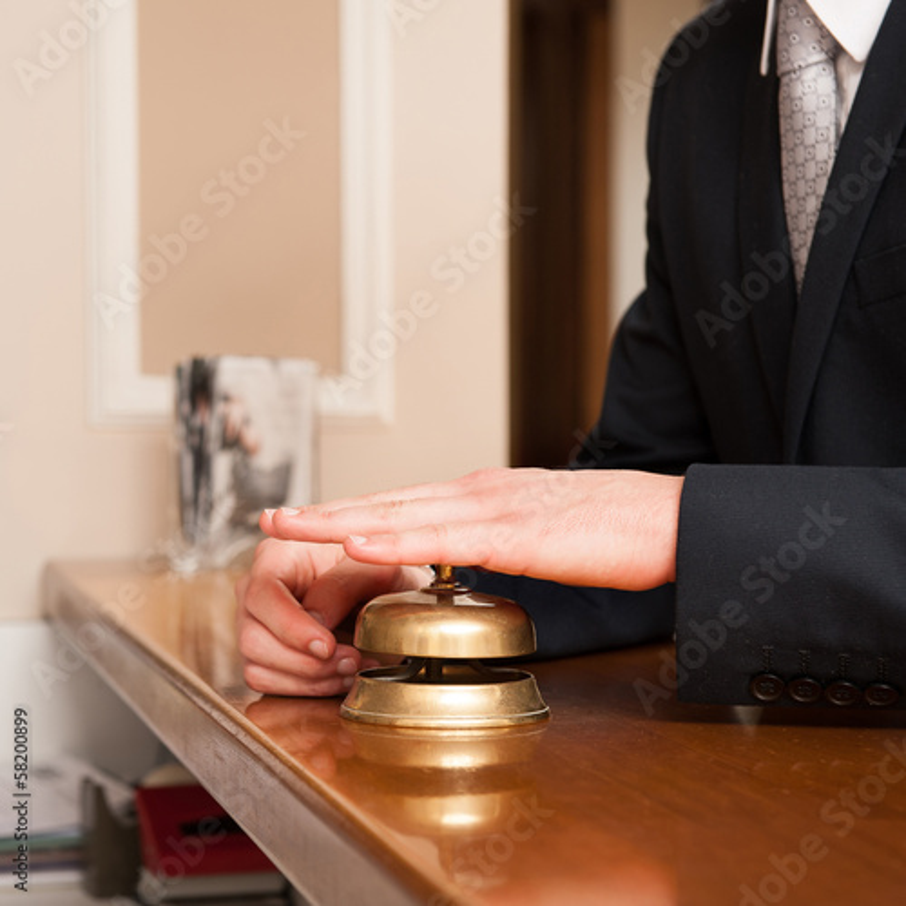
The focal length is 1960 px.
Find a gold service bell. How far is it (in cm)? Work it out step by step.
Pixel: (444, 660)
Endpoints: (356, 645), (533, 676)
Size in the image = √((533 − 356)² + (676 − 645)²) = 180 px
Physical size ≈ 7.4 cm
Distance = focal length × physical size ÷ size in the image = 1960 × 7.4 ÷ 180 = 80.6 cm
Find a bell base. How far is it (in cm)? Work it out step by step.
Pixel: (446, 698)
Endpoints: (346, 698), (542, 700)
Size in the image = √((542 − 346)² + (700 − 698)²) = 196 px
Physical size ≈ 8.0 cm
Distance = focal length × physical size ÷ size in the image = 1960 × 8.0 ÷ 196 = 80.0 cm
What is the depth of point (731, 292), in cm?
117.8
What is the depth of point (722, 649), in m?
0.837
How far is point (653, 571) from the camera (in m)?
0.834
